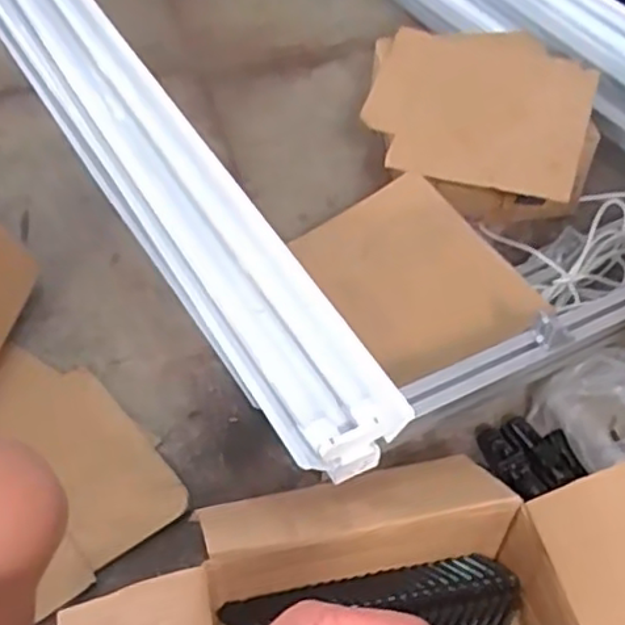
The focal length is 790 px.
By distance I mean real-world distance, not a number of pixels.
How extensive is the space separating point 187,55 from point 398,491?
1.094 meters

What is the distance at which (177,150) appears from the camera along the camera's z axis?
44.16 inches

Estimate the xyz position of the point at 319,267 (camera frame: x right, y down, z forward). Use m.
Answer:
(0.011, -0.055, 1.049)

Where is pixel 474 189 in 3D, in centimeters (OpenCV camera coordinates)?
(23.0, -16.8, 113.3)

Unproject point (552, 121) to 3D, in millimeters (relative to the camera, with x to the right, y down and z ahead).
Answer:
(356, -278, 1198)

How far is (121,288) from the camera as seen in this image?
1123mm

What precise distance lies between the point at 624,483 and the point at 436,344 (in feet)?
1.084

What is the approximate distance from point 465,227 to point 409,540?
442mm

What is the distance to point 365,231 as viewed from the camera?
3.486 ft

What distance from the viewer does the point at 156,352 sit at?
1050mm

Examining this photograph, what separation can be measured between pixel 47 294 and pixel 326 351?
0.469m

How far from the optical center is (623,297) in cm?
94.5

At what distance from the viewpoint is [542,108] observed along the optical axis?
121.6cm

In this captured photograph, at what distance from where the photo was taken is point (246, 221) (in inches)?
38.74

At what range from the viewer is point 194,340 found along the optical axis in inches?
41.67

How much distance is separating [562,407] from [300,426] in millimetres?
372

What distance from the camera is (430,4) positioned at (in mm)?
1712

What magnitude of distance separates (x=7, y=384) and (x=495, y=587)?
66.1 cm
